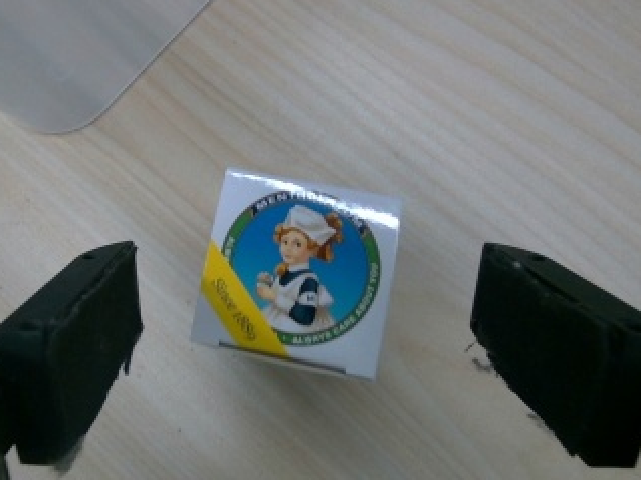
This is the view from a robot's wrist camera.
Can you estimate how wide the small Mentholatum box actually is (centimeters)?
5.3 centimeters
